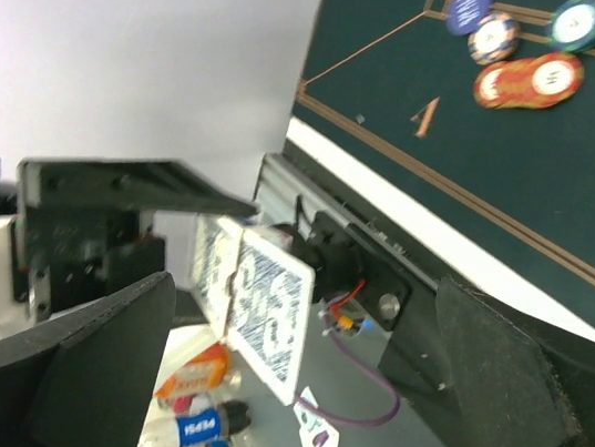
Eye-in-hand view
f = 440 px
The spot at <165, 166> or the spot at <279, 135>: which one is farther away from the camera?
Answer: The spot at <279, 135> is more distant.
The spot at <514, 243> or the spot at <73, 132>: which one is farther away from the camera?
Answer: The spot at <73, 132> is more distant.
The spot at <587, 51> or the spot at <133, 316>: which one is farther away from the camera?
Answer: The spot at <587, 51> is more distant.
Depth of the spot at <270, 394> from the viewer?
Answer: The camera is 775 millimetres from the spot at <270, 394>.
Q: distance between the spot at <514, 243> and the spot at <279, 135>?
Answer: Looks like 477 millimetres.
